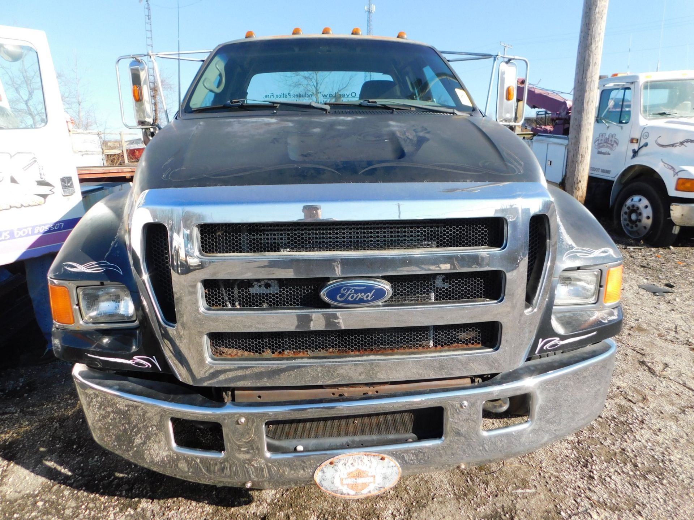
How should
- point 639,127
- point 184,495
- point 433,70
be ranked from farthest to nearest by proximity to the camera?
point 639,127 → point 433,70 → point 184,495

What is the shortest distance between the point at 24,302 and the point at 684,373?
22.3 ft

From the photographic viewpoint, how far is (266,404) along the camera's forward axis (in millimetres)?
1877

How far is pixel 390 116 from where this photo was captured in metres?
2.81

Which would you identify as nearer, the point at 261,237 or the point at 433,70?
the point at 261,237

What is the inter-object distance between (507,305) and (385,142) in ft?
3.14

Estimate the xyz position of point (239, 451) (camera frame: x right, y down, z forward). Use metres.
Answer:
(-0.42, 0.75, 1.87)

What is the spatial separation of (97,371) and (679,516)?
9.12 ft

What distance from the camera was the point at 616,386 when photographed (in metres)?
3.47

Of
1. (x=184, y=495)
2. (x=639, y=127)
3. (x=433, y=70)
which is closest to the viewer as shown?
(x=184, y=495)

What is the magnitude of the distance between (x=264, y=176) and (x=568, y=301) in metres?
1.45

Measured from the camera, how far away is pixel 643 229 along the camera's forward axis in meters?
7.36

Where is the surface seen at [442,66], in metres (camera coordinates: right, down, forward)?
(0.72, -1.46, 3.61)

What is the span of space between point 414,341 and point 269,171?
3.04 ft

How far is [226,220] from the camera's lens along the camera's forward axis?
174 centimetres

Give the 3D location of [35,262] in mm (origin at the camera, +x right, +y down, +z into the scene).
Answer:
(-2704, 20, 4152)

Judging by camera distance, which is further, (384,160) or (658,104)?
(658,104)

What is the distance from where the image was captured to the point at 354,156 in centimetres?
210

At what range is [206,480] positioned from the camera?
1.94 metres

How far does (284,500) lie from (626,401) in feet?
7.89

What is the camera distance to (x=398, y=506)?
238cm

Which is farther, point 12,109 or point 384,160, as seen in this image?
point 12,109

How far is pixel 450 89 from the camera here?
339 centimetres
